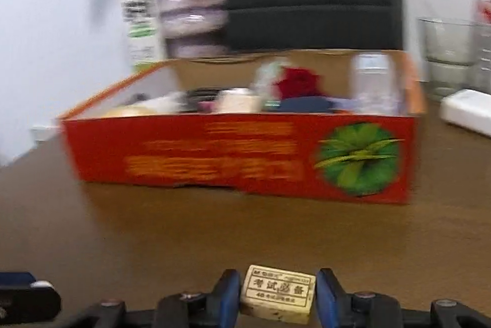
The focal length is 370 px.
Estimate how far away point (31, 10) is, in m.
0.835
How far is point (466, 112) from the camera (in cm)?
35.6
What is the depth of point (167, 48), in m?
0.622
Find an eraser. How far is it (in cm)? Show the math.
Location: (277, 295)
Opposite edges: (273, 320), (282, 269)
Size in pixels = sqrt((282 - 273)**2 + (320 - 269)**2) = 52 px
True size ~ 1.8 cm
Distance = focal length * true size / size in pixels = 370 * 1.8 / 52 = 12.8 cm
